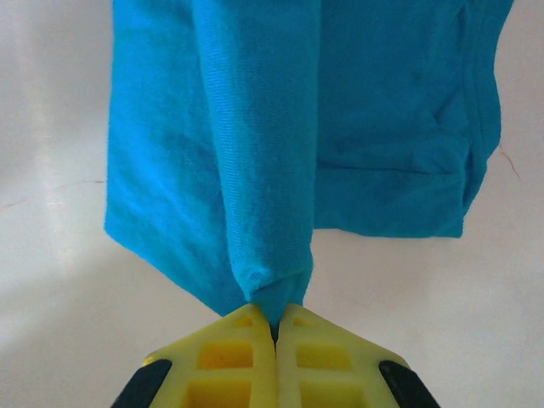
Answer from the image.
**Question:** Tell me: point column 357, row 239 or point column 257, row 231, which is nearer the camera?
**Answer:** point column 257, row 231

**Question:** At what distance from the camera does point column 110, row 309 appear? I need it in inches.
**Answer:** 8.7 inches

**Question:** please estimate depth for point column 129, row 254
I need it in inches.
**Answer:** 8.6 inches

